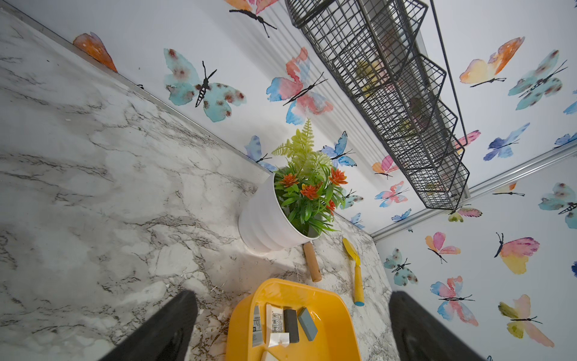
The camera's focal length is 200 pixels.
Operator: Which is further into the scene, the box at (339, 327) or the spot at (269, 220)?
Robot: The box at (339, 327), I'd say.
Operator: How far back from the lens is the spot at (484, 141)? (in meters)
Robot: It's roughly 0.617 m from the lens.
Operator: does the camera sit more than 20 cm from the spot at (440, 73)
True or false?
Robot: True.
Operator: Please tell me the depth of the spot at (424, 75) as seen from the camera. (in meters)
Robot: Maybe 0.397 m.
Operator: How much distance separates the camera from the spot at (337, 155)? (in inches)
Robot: I'd say 23.2 in.
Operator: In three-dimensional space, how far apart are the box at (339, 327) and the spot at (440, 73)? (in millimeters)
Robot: I get 492 mm.
